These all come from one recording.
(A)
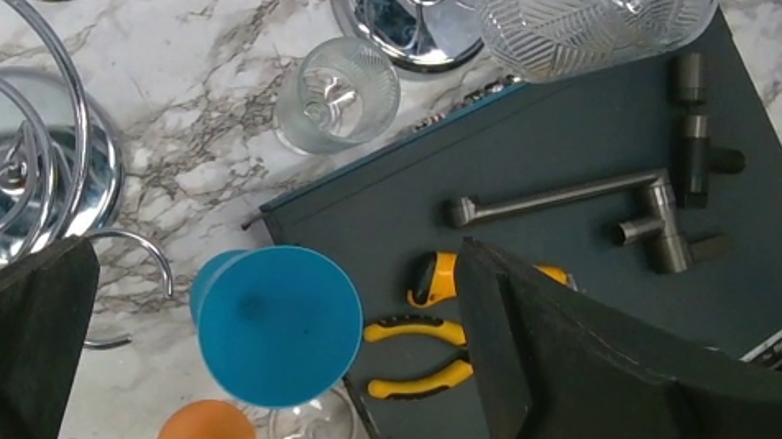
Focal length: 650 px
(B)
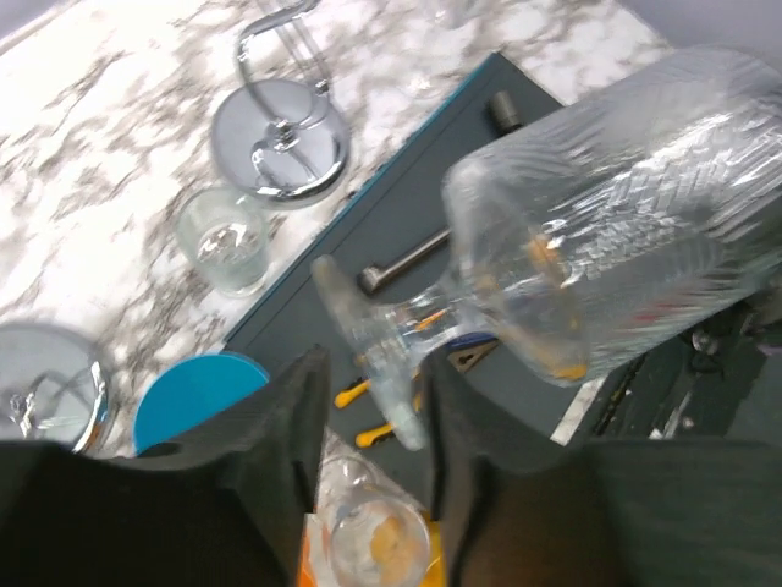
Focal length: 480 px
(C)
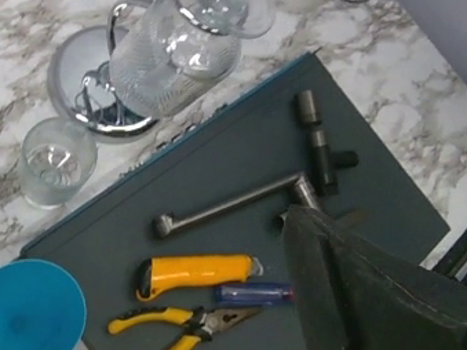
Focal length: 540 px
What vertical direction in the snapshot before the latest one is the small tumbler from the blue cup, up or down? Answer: Up
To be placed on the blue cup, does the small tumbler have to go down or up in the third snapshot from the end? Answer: Down
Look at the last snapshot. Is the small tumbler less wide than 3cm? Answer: Nope
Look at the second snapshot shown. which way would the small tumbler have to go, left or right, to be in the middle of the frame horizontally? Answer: Right
